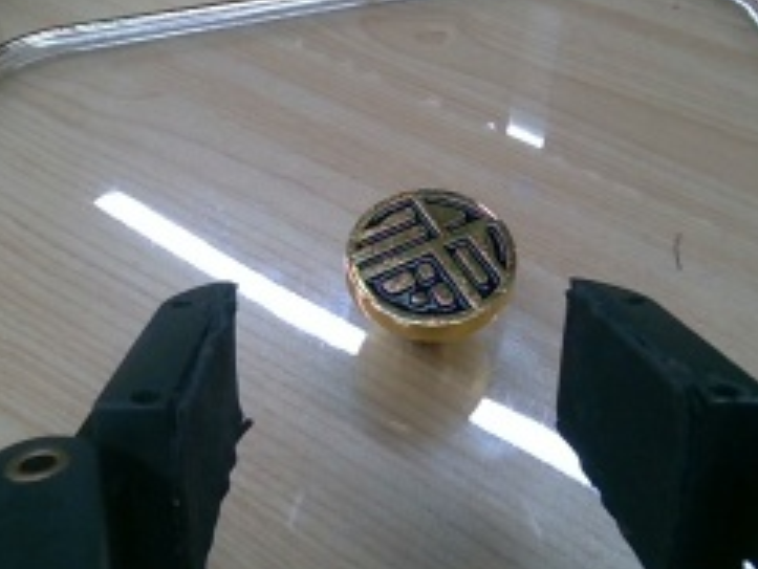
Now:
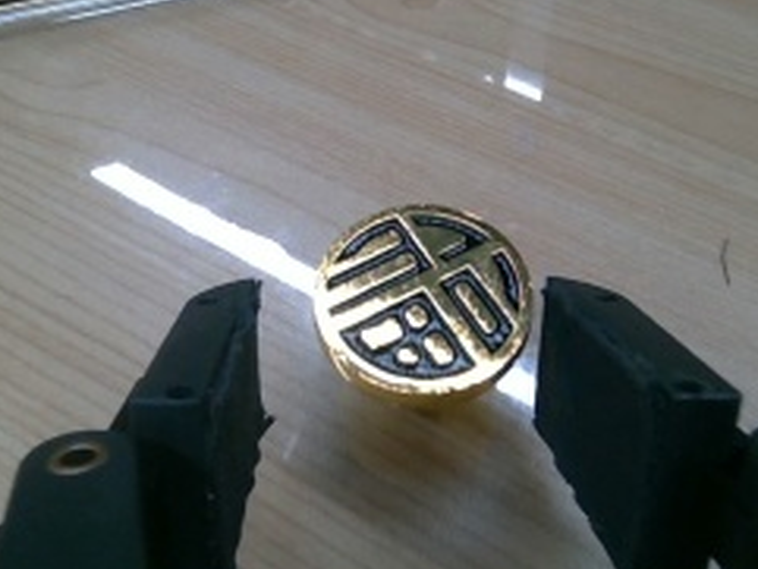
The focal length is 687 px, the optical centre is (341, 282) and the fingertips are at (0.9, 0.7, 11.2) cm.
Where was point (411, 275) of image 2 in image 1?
[422, 241]
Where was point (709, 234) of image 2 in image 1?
[665, 229]
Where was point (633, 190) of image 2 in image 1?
[605, 194]
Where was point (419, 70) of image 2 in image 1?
[431, 94]
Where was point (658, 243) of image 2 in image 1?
[624, 236]
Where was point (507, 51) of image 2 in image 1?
[505, 81]
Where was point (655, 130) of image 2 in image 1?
[626, 148]
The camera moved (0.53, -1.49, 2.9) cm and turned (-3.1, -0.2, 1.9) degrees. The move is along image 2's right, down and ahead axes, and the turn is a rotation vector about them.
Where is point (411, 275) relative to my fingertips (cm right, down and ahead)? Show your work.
Match in image 1: (422, 241)
Lens distortion: small
With the camera's turn undone = (422, 241) rotated by (3.1, 0.2, -1.9) degrees = (423, 201)
Parallax in y = 201 - 275 = -74 px
Pixels from centre = 201 - 282 = -81 px
Depth = (focal length * move down - pixels from centre * move ahead) / parallax = (687 * (-1.49) - (-81) * 2.9) / (-74) = (-1023.63 - (-234.9)) / (-74) = -788.73 / (-74) = 10.7 cm
Right of the camera = (x - centre x) * depth / focal length = (411 - 341) * 10.7 / 687 = 1.1 cm
Down from the camera = (y - centre y) * depth / focal length = (275 - 282) * 10.7 / 687 = -0.1 cm
Offset = (right, down, depth) - fingertips = (1.1, -0.1, 10.7) - (0.9, 0.7, 11.2) = (0.2, -0.8, -0.5) cm
Between the fingers? yes
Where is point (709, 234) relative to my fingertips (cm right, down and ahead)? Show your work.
Match in image 1: (665, 229)
Lens distortion: small
With the camera's turn undone = (665, 229) rotated by (3.1, 0.2, -1.9) degrees = (667, 180)
Parallax in y = 180 - 234 = -54 px
Pixels from centre = 180 - 282 = -102 px
Depth = (focal length * move down - pixels from centre * move ahead) / parallax = (687 * (-1.49) - (-102) * 2.9) / (-54) = (-1023.63 - (-295.8)) / (-54) = -727.83 / (-54) = 13.5 cm
Right of the camera = (x - centre x) * depth / focal length = (709 - 341) * 13.5 / 687 = 7.2 cm
Down from the camera = (y - centre y) * depth / focal length = (234 - 282) * 13.5 / 687 = -0.9 cm
Offset = (right, down, depth) - fingertips = (7.2, -0.9, 13.5) - (0.9, 0.7, 11.2) = (6.3, -1.6, 2.3) cm
Between the fingers? no
